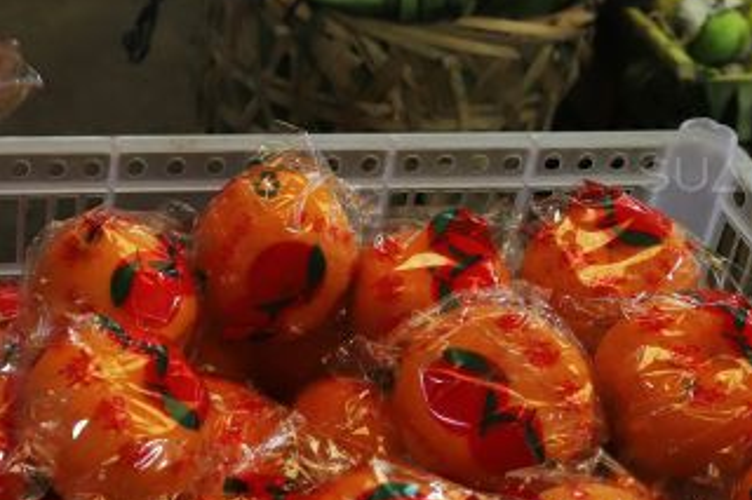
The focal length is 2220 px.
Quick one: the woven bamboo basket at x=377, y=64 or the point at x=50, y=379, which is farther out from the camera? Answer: The woven bamboo basket at x=377, y=64 is deeper.
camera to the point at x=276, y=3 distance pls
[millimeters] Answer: 2536 millimeters or so.
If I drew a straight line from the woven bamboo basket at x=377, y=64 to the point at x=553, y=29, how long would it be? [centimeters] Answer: Estimated: 20.6 centimeters.
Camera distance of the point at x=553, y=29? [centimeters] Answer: 252.6 centimeters, roughly.
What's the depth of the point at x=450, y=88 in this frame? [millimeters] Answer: 2516 millimeters.
